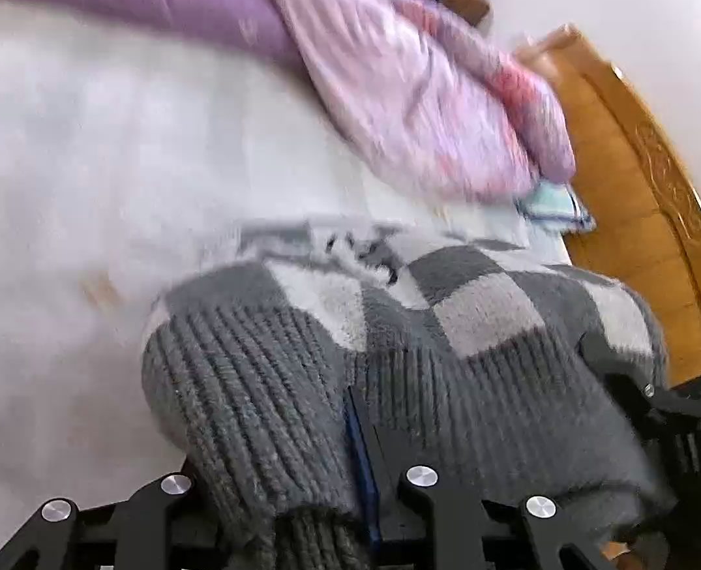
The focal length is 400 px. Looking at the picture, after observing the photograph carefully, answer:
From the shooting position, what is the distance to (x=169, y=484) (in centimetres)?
7.3

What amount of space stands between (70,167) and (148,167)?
0.09 m

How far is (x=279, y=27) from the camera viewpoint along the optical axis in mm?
541

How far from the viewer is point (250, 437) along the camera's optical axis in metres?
0.08

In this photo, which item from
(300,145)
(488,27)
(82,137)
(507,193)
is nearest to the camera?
(82,137)

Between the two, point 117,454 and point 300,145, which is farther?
point 300,145

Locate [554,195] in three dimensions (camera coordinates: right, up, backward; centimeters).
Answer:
(67.4, 29.2, -116.6)

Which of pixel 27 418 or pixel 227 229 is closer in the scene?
pixel 27 418

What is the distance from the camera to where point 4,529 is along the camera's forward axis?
16.0 centimetres

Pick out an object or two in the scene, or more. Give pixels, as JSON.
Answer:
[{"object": "wooden headboard", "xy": [643, 178]}]

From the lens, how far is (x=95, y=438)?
9.44 inches

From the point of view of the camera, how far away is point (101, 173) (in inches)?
12.83

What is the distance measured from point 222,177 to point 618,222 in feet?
4.45

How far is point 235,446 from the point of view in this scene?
0.08 m

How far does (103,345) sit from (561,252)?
4.348 ft

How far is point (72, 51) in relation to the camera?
0.34 metres

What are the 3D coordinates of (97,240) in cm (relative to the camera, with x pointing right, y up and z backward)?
(-22.2, 4.3, -30.2)

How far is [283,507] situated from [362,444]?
26mm
